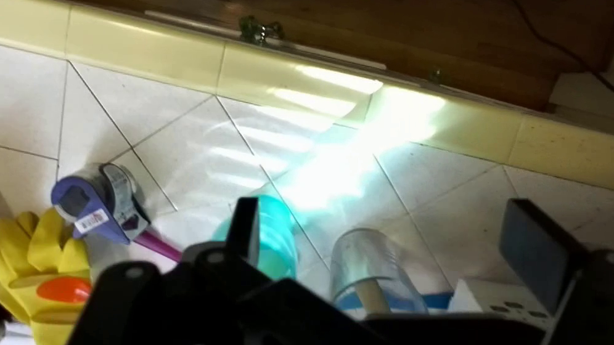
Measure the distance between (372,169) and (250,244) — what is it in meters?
0.356

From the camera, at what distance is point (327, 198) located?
482 millimetres

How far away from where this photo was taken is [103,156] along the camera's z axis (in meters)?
0.465

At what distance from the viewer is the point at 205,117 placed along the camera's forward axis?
1.485ft

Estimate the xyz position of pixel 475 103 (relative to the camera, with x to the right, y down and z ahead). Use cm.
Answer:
(16.8, -6.9, 45.6)

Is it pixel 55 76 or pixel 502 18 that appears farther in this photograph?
pixel 502 18

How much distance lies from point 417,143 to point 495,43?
1.001 meters

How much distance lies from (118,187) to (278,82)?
0.617 feet

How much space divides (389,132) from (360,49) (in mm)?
893

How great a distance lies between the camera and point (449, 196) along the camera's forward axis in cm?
48.3

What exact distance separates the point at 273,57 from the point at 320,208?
0.165 metres

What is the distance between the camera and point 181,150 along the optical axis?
1.519ft

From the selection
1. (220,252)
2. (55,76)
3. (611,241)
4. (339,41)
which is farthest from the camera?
(339,41)

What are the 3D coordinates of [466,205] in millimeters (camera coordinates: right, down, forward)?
(169, 35, 486)

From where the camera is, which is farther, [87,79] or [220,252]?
[87,79]

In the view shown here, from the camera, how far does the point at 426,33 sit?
4.235ft

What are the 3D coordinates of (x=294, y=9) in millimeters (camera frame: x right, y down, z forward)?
(-36, -454, 1253)

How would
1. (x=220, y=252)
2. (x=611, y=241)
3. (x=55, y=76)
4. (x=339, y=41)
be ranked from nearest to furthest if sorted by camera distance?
(x=220, y=252) < (x=55, y=76) < (x=611, y=241) < (x=339, y=41)

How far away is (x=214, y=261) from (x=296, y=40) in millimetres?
1230

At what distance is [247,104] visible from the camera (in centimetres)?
44.9

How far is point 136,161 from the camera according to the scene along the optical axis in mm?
466

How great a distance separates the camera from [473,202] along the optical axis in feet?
1.593
